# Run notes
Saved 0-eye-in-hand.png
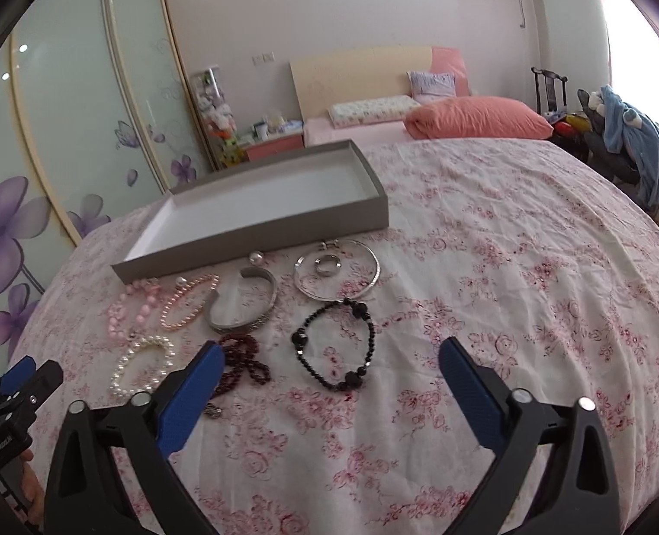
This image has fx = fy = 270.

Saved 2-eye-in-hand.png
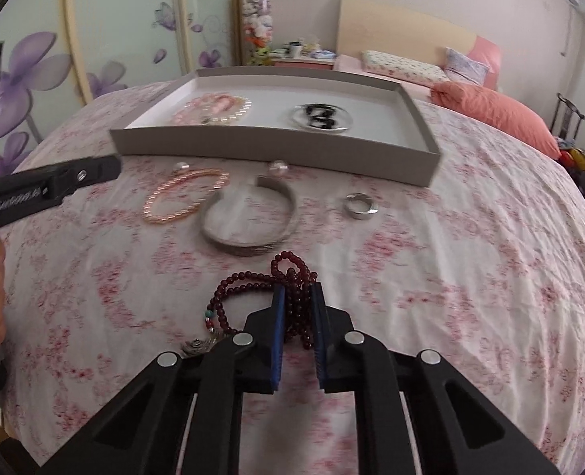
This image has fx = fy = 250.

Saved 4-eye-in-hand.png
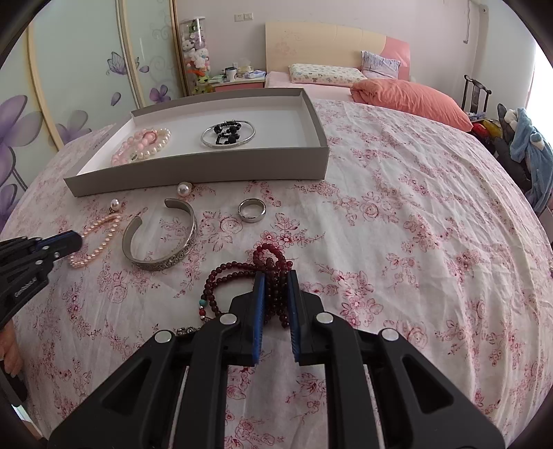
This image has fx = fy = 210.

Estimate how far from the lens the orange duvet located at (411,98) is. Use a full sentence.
The orange duvet located at (411,98) sits 81.0 centimeters from the camera.

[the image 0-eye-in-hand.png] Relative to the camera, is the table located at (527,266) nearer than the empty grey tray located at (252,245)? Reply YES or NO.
YES.

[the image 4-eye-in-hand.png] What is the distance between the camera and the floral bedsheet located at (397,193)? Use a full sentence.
The camera sees the floral bedsheet located at (397,193) at a depth of 18.0 centimeters.

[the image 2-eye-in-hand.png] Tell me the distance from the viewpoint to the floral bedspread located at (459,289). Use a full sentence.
The distance from the camera to the floral bedspread located at (459,289) comes out to 13.2 centimeters.

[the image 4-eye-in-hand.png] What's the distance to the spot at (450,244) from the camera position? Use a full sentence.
The z-distance from the camera to the spot at (450,244) is 14.0 centimeters.

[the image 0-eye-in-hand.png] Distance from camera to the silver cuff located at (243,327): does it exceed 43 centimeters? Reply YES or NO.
NO.

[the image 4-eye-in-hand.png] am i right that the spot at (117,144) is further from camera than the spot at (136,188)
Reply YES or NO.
YES.

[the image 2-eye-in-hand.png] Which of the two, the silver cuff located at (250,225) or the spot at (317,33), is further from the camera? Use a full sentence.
Of the silver cuff located at (250,225) and the spot at (317,33), the more remote from the camera is the spot at (317,33).

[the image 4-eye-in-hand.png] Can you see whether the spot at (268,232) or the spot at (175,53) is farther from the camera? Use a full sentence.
Ranking the spot at (268,232) and the spot at (175,53) by depth, the farther comes out as the spot at (175,53).

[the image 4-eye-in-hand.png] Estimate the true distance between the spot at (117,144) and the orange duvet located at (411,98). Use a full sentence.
Taking depth into account, the spot at (117,144) and the orange duvet located at (411,98) are 124.2 centimeters apart.

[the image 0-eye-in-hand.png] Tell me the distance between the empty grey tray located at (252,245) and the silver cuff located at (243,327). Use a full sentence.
In the real scene, the empty grey tray located at (252,245) and the silver cuff located at (243,327) are separated by 9.0 centimeters, point to point.

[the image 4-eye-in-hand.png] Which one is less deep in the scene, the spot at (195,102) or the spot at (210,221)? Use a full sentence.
From the camera's viewpoint, the closer of the spot at (195,102) and the spot at (210,221) is the spot at (210,221).

